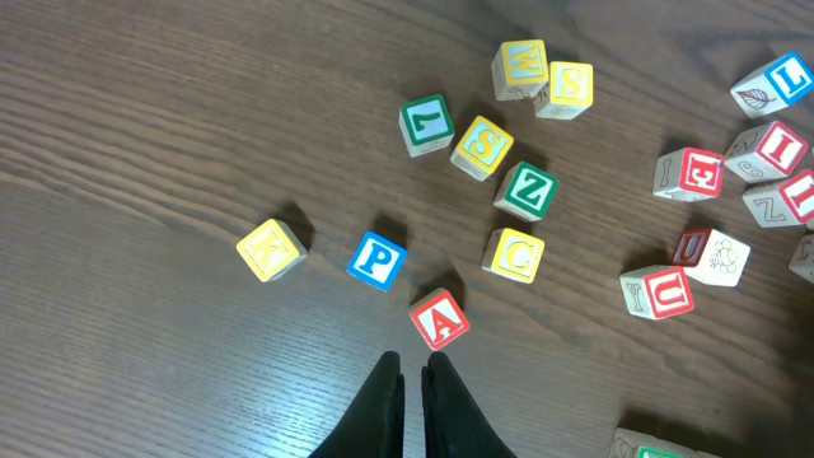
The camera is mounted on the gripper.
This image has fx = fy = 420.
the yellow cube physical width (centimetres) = 4
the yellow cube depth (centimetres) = 26
